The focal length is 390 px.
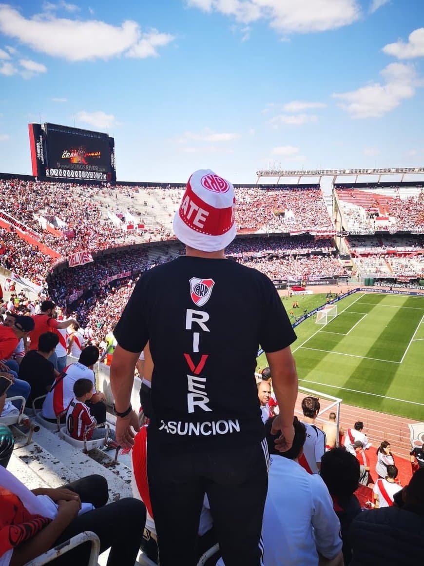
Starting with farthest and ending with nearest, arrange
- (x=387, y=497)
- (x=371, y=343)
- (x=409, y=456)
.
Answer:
(x=371, y=343)
(x=409, y=456)
(x=387, y=497)

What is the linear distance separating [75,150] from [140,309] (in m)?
46.6

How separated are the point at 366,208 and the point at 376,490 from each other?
56559 mm

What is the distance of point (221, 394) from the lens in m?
1.87

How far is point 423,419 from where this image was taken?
634 inches

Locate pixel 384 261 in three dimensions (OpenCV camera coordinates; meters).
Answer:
(21.79, -2.74, 49.81)

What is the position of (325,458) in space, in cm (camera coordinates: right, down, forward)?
(91, 141, 317)

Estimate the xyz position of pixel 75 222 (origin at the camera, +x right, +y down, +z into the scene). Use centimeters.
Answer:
(-1277, -567, 3678)

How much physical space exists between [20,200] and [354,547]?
37127mm

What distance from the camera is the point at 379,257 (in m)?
50.7

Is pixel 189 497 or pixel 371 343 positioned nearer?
pixel 189 497

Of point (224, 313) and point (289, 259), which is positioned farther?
point (289, 259)

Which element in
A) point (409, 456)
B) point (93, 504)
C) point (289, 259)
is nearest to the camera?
point (93, 504)

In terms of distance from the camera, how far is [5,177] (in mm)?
36250

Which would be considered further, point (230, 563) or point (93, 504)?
point (93, 504)

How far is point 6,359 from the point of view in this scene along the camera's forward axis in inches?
233

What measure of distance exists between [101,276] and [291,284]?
2107 centimetres

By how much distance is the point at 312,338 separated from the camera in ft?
88.7

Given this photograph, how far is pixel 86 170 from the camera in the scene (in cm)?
4594

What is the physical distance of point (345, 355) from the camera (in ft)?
78.3

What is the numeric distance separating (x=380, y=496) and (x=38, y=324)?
6.21 meters

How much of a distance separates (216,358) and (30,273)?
80.6ft

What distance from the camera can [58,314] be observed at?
48.8 ft
